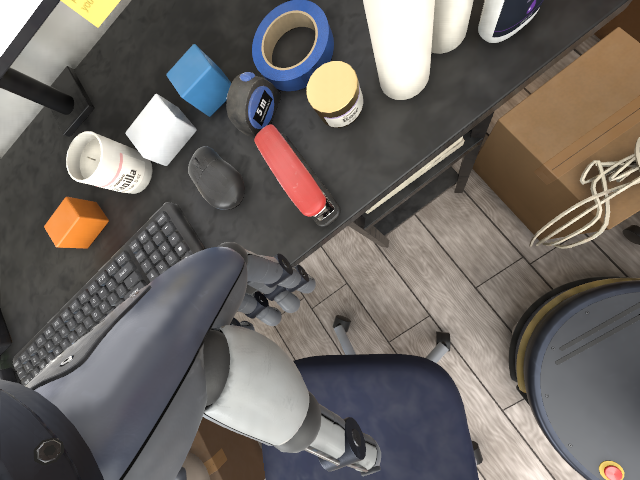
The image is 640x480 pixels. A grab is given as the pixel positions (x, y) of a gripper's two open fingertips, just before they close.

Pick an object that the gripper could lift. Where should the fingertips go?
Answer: [[200, 199], [239, 156]]

